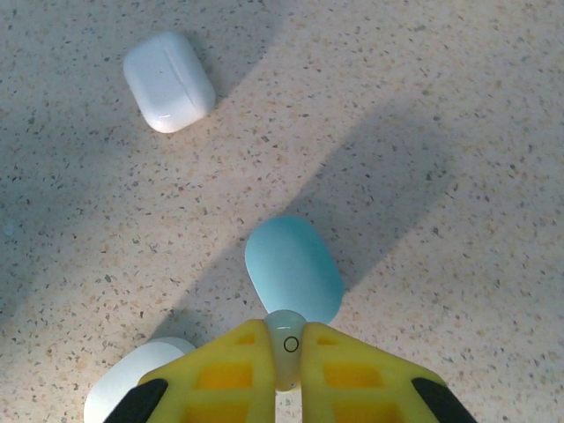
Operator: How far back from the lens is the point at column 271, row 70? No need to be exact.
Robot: ~9 inches
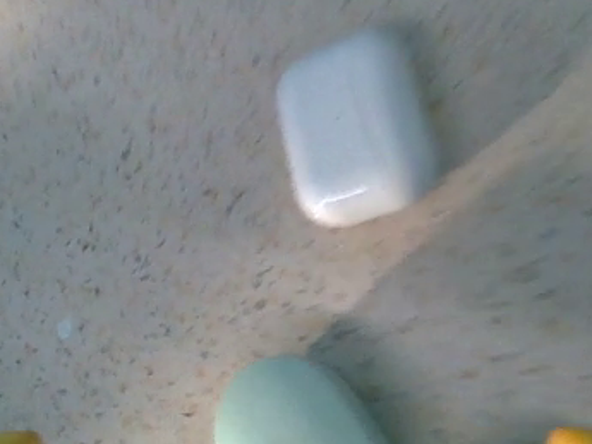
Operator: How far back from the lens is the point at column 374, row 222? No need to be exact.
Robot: ~8 inches
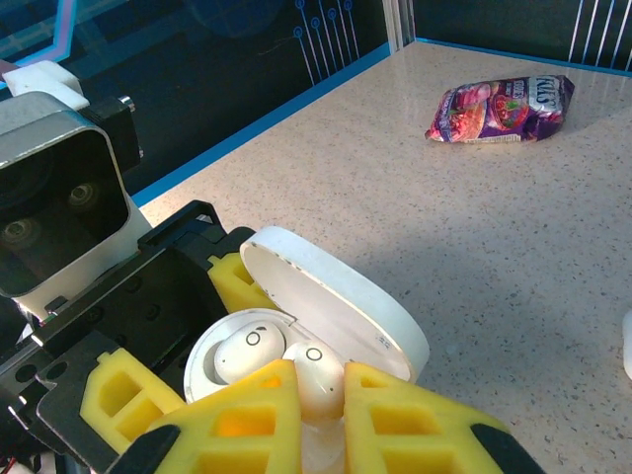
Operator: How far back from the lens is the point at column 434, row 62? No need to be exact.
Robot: ~25 inches
